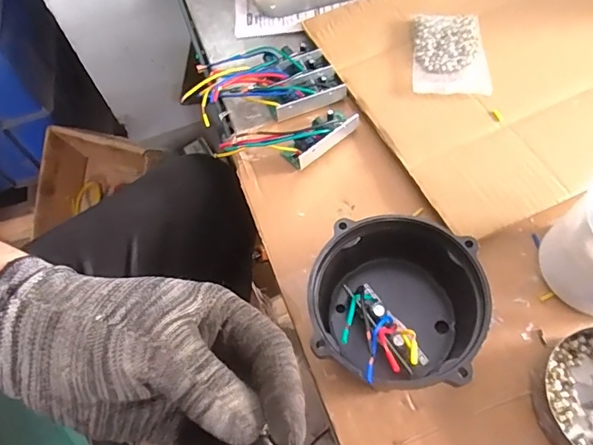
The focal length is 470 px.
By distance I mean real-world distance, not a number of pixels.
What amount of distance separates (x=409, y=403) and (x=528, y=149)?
0.27 meters

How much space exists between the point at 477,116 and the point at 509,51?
0.10 meters

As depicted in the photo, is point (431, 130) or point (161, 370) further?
point (431, 130)

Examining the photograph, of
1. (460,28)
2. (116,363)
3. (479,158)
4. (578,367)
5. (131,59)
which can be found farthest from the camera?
(131,59)

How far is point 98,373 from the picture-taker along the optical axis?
0.670 feet

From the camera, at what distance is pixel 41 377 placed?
215 millimetres

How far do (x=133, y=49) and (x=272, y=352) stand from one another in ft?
2.52

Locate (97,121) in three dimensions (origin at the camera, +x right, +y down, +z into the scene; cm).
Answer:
(-39.5, -20.0, 91.2)

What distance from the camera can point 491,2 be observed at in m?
0.55

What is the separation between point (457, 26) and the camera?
0.53 metres

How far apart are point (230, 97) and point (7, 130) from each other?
571 millimetres

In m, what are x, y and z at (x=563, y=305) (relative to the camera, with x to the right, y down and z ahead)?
(0.231, 0.072, 0.412)

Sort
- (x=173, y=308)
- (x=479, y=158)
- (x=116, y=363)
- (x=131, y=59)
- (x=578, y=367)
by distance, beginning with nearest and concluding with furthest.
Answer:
(x=116, y=363)
(x=173, y=308)
(x=578, y=367)
(x=479, y=158)
(x=131, y=59)

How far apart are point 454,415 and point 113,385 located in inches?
10.85

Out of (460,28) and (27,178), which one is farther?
(27,178)

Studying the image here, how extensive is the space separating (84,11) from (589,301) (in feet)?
2.57

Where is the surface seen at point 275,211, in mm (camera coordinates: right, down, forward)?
(-21, -11, 460)

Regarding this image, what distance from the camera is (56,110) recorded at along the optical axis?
87.1 cm

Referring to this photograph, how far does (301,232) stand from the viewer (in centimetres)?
45.3

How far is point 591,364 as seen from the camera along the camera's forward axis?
0.38m

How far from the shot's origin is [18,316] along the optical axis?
0.718 feet

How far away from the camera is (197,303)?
23.9 centimetres

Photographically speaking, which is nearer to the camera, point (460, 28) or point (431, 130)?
point (431, 130)
